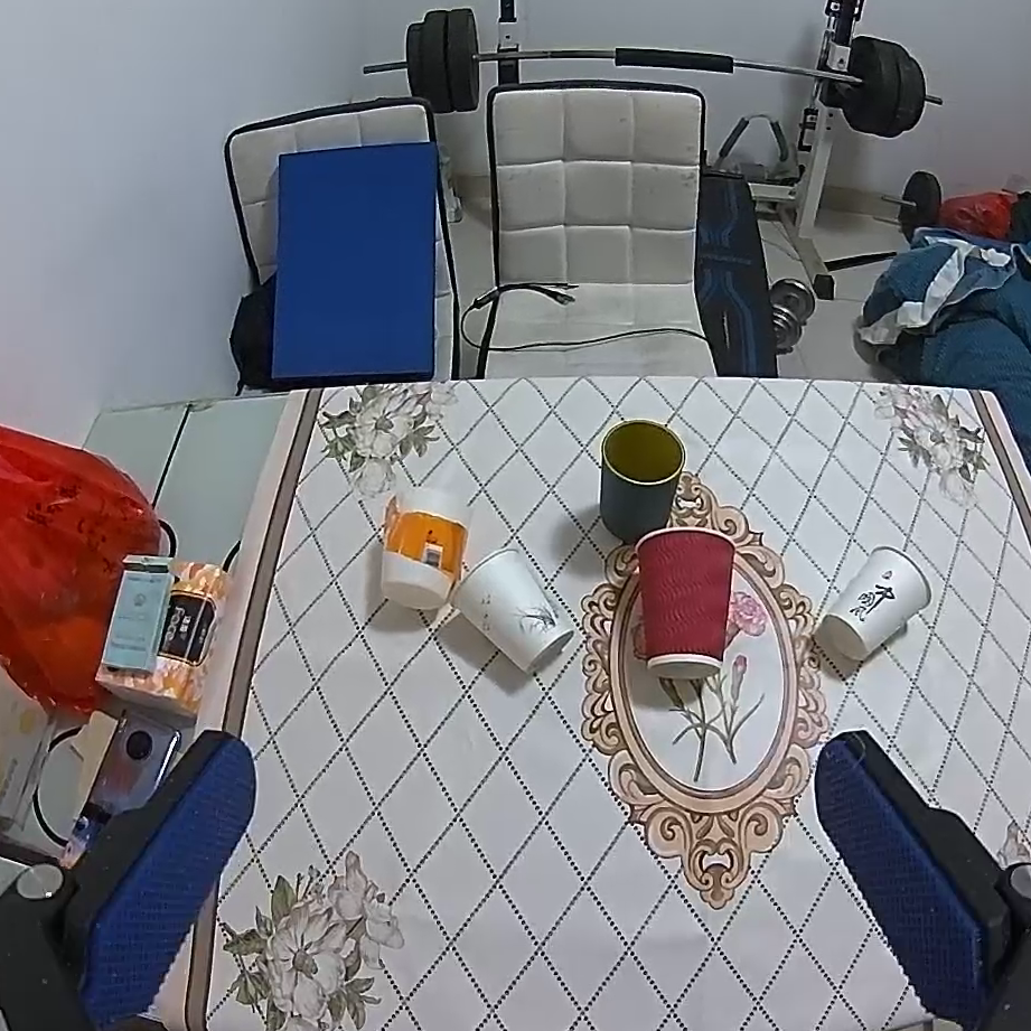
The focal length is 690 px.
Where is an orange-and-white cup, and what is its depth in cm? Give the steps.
Pixel: (423, 524)
Edges: (421, 609), (428, 487)
Size in the image = √((428 − 421)² + (609 − 487)²) = 122 px
Real size ≈ 10.9 cm
Distance = focal length × real size / size in the image = 690 × 10.9 / 122 = 61.6 cm
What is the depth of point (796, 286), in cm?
189.6
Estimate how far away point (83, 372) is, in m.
0.776
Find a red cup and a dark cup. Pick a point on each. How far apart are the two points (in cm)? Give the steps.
Red cup: at (684, 564), depth ≈ 56.2 cm
Dark cup: at (640, 453), depth ≈ 61.4 cm
Offset in the image plane ≈ 10.2 cm
Depth offset = 61.4 − 56.2 = 5.2 cm
Total distance = √(offset in the image plane² + depth offset²) = √(10.2² + 5.2²) = 11.4 cm
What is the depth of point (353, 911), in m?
0.487
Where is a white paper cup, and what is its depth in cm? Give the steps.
Pixel: (498, 594)
Edges: (476, 564), (551, 653)
Size in the image = √((551 − 476)² + (653 − 564)²) = 116 px
Real size ≈ 9.7 cm
Distance = focal length × real size / size in the image = 690 × 9.7 / 116 = 57.7 cm
